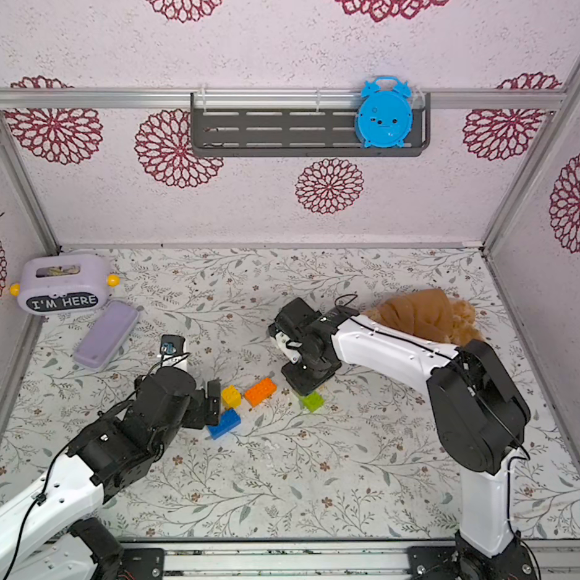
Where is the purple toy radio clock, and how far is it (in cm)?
(71, 282), 104.0 cm
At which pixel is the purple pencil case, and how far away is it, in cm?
(101, 342), 101.1 cm
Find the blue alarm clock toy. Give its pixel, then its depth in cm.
(383, 114), 90.4 cm
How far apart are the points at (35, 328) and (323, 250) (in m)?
0.756
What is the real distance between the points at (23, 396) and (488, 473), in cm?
86.6
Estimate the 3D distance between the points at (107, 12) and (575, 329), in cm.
112.1
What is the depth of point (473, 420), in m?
0.511
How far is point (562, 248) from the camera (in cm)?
100.6
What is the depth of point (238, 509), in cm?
82.4
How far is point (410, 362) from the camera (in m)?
0.569
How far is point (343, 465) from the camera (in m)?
0.874
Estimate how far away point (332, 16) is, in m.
0.843
